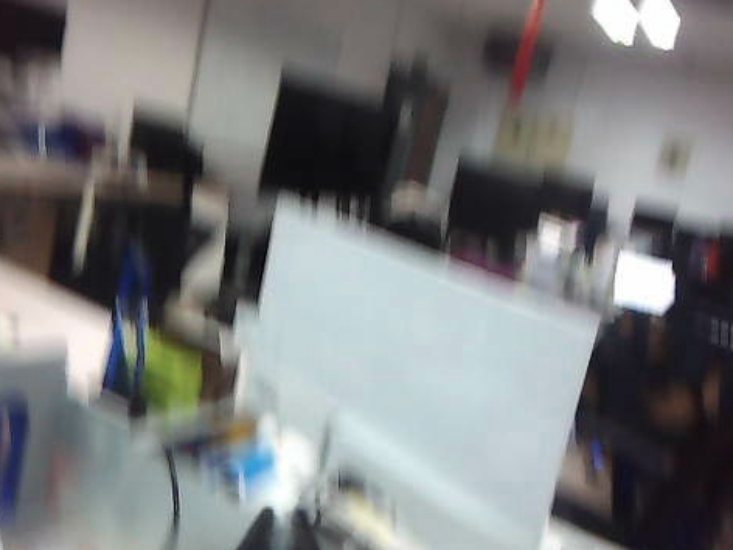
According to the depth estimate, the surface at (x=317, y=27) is 18.6 ft from the camera.
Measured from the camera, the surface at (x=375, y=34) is 19.9 ft away.
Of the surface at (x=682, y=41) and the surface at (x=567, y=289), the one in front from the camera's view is the surface at (x=567, y=289).
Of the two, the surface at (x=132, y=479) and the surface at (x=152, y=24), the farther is the surface at (x=152, y=24).
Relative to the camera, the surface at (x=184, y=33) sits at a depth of 16.0 ft.
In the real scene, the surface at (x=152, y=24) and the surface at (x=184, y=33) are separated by 0.8 ft, point to point.
